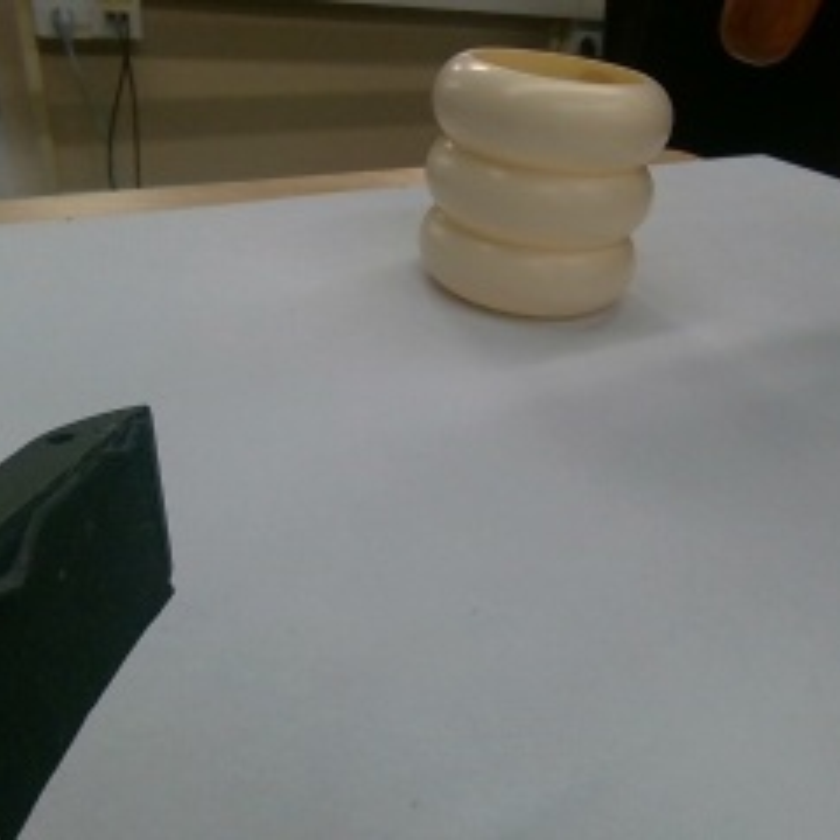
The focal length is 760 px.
From the lens, the cup is about 31.1 centimetres away.
For the cup, the width is 9.9 centimetres.
